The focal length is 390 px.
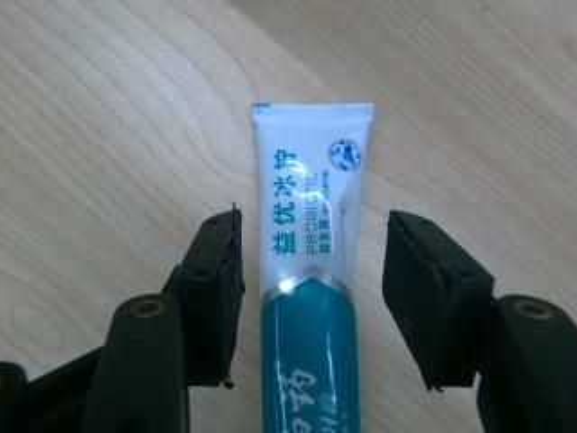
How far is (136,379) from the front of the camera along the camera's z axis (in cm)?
5.2

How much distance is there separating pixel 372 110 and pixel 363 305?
0.242 feet

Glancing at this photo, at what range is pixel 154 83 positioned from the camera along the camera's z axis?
0.517 feet

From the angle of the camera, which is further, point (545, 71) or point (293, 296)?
point (545, 71)

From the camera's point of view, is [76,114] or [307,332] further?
[76,114]

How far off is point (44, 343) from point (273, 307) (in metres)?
0.090

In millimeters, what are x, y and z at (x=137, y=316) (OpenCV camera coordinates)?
(-25, 17, 64)

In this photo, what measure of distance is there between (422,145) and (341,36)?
56 millimetres

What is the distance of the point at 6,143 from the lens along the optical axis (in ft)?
0.504

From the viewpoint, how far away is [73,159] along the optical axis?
0.503ft

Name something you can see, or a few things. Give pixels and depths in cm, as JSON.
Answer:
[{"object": "wooden table", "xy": [62, 163], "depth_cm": 15.3}, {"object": "toothpaste tube", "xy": [312, 271], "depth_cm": 13.3}]

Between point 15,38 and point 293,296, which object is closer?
point 293,296

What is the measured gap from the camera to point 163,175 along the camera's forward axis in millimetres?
154

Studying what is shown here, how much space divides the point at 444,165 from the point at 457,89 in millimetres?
32

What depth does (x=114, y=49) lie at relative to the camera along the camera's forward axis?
0.522ft

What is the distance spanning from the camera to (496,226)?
0.156 m

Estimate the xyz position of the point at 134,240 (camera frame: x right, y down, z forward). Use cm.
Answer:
(-6.0, 0.9, 15.1)

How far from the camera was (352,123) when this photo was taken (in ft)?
0.476
